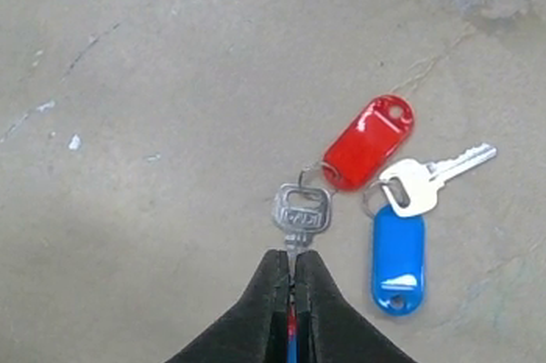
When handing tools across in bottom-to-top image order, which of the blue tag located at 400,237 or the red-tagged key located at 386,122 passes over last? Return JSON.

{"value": "the red-tagged key"}

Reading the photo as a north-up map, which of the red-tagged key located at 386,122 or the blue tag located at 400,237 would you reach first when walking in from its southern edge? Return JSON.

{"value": "the blue tag"}

